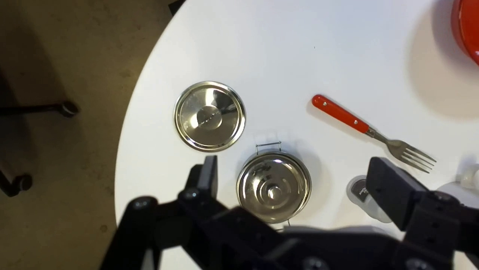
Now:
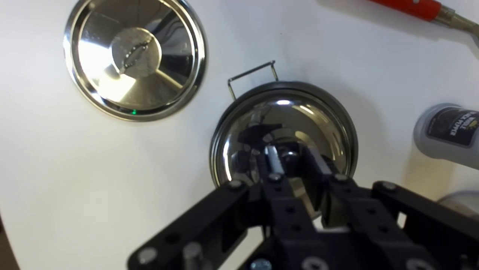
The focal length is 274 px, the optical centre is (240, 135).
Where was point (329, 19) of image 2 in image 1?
[312, 121]
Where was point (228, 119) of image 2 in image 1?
[251, 163]
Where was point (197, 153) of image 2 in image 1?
[227, 174]
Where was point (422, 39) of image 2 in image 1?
[359, 140]
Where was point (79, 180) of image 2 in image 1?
[161, 175]
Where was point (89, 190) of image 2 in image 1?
[165, 182]
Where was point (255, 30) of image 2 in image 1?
[272, 118]
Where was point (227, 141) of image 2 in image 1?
[248, 173]
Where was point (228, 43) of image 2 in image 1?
[257, 122]
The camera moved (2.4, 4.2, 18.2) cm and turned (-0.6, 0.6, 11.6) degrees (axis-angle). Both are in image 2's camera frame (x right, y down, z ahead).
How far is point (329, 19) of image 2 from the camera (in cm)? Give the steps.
Match in image 1: (312, 121)
Lens distortion: small
Corrected for the turn = (312, 121) rotated by (0.6, -0.6, -11.6) degrees = (304, 104)
Parallax in y = 104 − 19 = 85 px
Pixels from centre = 104 − 135 = -31 px
Depth = (focal length × move down − pixels from centre × move ahead) ÷ parallax = (274 × 4.2 − (-31) × 18.2) ÷ 85 = (1150.8 − (-564.2)) ÷ 85 = 1715 ÷ 85 = 20.2 cm
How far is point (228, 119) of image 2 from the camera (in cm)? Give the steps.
Match in image 1: (251, 163)
Lens distortion: small
Corrected for the turn = (251, 163) rotated by (0.6, -0.6, -11.6) degrees = (253, 158)
Parallax in y = 158 − 119 = 39 px
Pixels from centre = 158 − 135 = 23 px
Depth = (focal length × move down − pixels from centre × move ahead) ÷ parallax = (274 × 4.2 − 23 × 18.2) ÷ 39 = (1150.8 − 418.6) ÷ 39 = 732.2 ÷ 39 = 18.8 cm
